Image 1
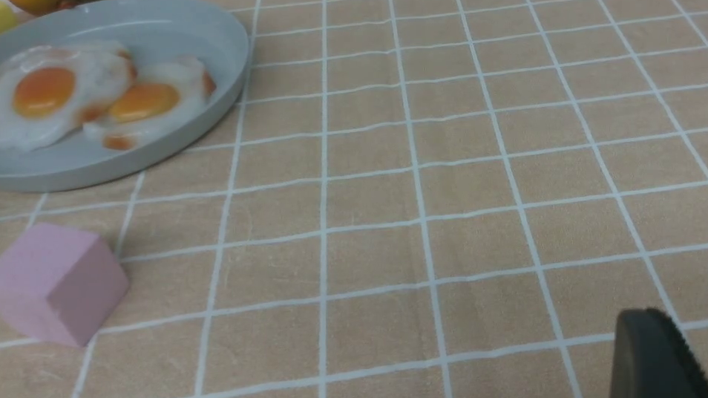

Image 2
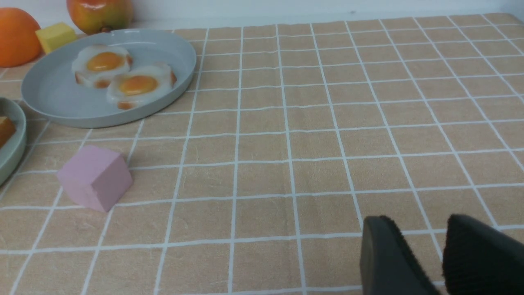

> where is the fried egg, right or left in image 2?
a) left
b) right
a
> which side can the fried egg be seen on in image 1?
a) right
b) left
b
